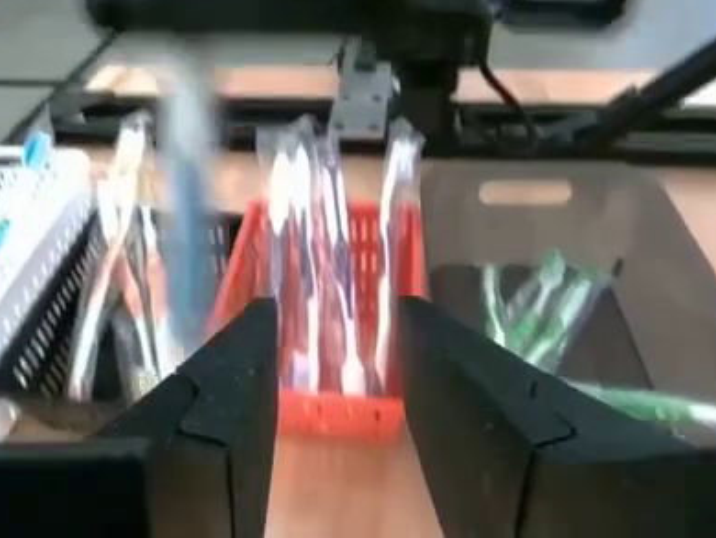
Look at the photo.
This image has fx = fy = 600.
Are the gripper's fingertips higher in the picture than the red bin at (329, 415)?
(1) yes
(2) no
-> (1) yes
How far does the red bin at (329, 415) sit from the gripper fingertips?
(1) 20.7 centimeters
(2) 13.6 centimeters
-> (1) 20.7 centimeters
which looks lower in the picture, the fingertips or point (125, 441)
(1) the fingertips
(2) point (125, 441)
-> (2) point (125, 441)
